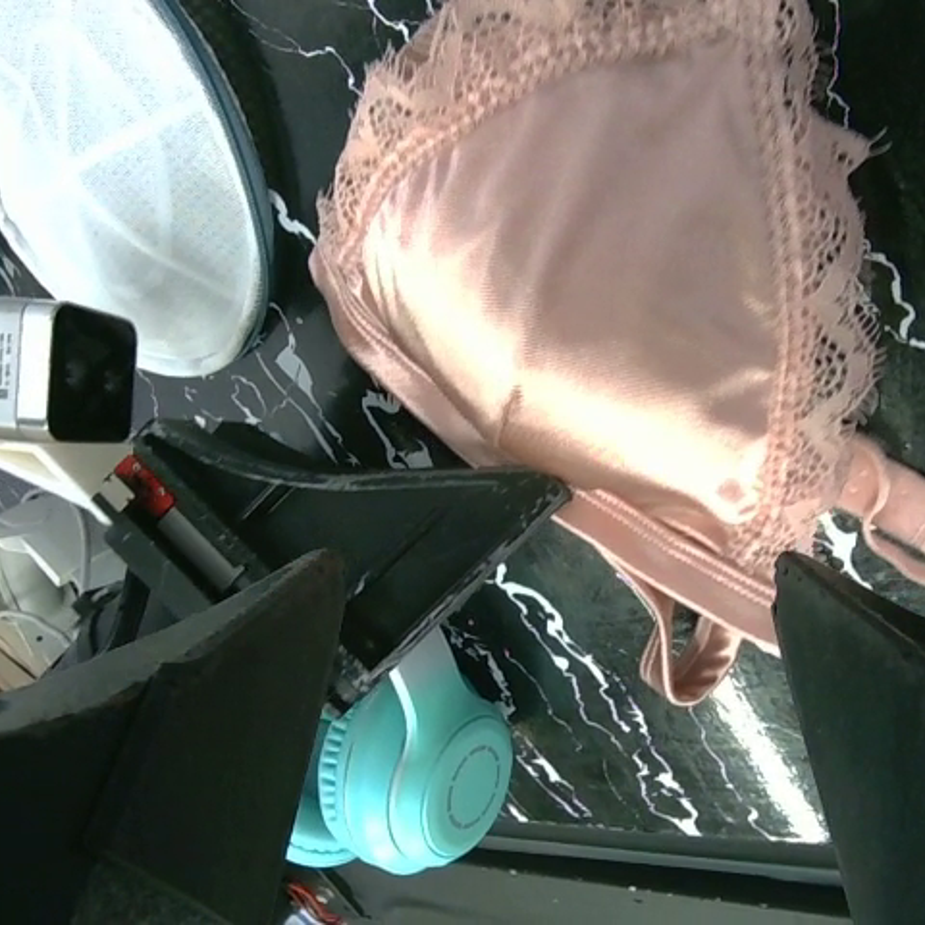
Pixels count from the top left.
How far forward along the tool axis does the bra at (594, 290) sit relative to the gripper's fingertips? 0.058 meters forward.
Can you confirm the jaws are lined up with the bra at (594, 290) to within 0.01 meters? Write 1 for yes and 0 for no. 0
